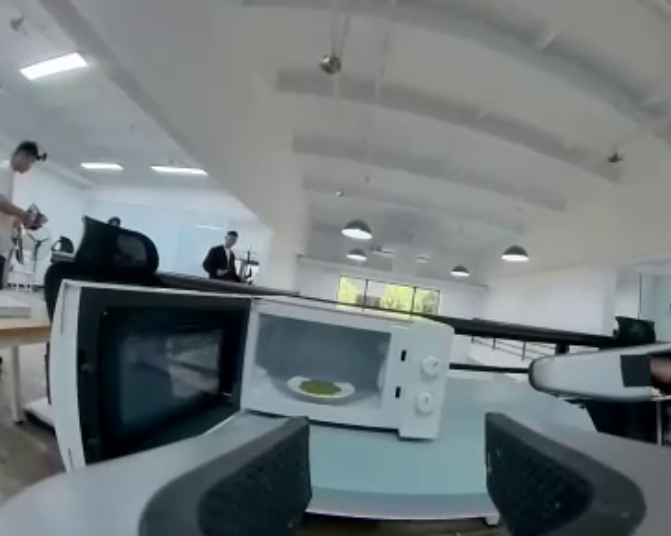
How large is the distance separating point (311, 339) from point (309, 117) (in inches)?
153.99

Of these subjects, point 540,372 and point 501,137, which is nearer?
point 540,372

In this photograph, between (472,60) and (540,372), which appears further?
(472,60)

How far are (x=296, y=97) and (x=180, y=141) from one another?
185.9 centimetres

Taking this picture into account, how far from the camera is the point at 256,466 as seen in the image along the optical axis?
0.061 metres

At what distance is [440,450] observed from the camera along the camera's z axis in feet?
1.547

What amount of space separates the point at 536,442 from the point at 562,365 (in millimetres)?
110

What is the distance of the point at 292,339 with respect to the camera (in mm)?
835

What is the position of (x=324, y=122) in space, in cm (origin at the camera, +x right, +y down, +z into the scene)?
(-22.9, -214.2, 396.7)

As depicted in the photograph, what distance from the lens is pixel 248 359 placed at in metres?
0.571

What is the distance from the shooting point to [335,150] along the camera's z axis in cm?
452.7

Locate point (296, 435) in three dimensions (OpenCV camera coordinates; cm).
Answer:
(-1.4, 5.2, 8.2)

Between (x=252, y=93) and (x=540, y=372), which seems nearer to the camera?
(x=540, y=372)

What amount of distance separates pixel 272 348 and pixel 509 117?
394.6 centimetres

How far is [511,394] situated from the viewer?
849 mm

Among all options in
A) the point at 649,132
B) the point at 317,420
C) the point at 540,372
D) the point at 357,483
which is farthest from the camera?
the point at 649,132

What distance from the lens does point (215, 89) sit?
99.52 inches

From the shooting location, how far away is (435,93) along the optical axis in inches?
118.16

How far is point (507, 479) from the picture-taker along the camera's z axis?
0.061m

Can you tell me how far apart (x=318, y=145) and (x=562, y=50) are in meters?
3.636

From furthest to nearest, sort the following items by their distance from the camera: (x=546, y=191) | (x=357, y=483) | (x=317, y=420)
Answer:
(x=546, y=191) → (x=317, y=420) → (x=357, y=483)

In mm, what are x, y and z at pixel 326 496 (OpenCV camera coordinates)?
(-31, 335, 348)

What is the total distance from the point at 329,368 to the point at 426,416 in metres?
0.369
